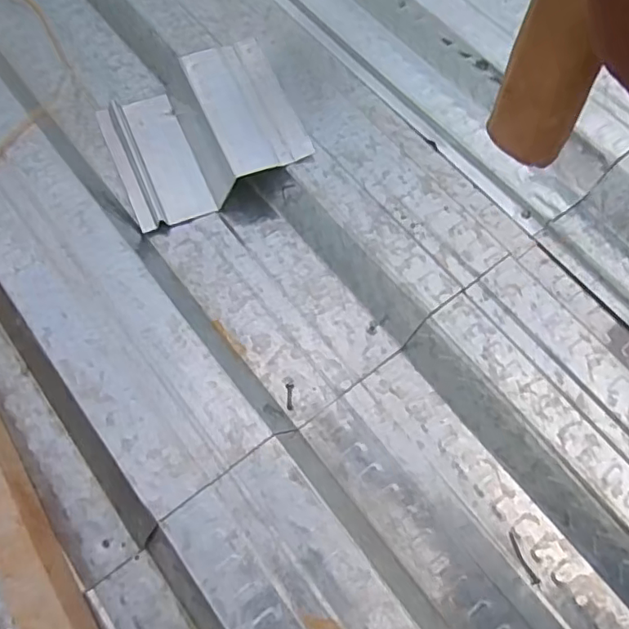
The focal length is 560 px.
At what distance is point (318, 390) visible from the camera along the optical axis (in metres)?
0.602

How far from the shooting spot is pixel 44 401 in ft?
1.911

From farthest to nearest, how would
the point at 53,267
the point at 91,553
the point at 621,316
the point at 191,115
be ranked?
the point at 191,115, the point at 621,316, the point at 53,267, the point at 91,553

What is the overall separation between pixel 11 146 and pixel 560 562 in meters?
0.749

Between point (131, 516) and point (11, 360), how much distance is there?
218mm

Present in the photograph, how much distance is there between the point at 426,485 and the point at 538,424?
0.126 m

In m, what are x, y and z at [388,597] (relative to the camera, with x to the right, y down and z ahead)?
(0.063, 0.241, 0.478)

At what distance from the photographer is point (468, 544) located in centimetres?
55.0

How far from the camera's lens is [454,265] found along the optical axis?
2.020ft

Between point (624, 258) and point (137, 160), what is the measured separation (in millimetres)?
622

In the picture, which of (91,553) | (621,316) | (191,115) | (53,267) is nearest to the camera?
(91,553)

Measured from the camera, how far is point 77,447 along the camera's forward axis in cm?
56.0

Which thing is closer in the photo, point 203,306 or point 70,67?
point 203,306

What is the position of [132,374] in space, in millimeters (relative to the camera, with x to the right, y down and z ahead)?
(-176, 58, 545)

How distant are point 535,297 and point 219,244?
14.36 inches

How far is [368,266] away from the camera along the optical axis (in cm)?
62.1

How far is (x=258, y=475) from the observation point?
515 millimetres

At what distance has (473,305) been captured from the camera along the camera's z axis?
601mm

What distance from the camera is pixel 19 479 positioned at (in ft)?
1.710

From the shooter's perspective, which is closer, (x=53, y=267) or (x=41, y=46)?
(x=53, y=267)

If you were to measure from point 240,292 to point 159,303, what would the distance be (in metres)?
0.101

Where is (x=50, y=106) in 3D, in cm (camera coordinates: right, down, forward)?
(-36.1, -28.4, 76.9)

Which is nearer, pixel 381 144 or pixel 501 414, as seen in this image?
pixel 501 414
